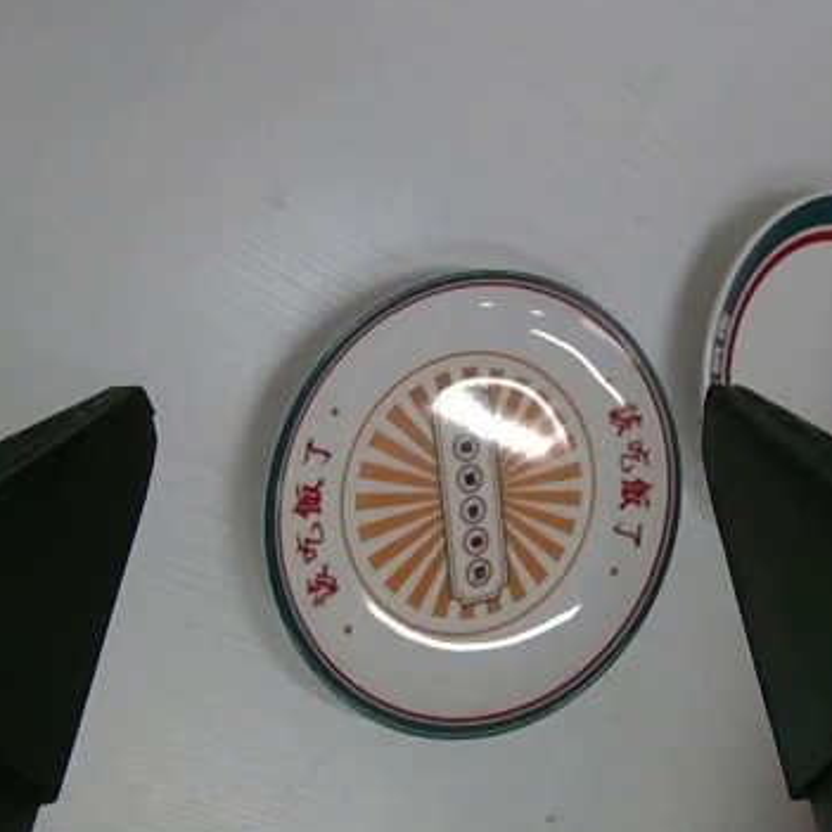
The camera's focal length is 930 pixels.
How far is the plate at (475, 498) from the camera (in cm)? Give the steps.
Actual size ≈ 17.7 cm
Opposite edges: (472, 273), (472, 736)
Apparent size = 736 − 273 = 463 px
Distance = focal length × actual size ÷ apparent size = 930 × 17.7 ÷ 463 = 35.6 cm
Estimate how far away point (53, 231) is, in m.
0.303
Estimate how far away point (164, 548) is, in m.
0.319
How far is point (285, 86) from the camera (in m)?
0.338
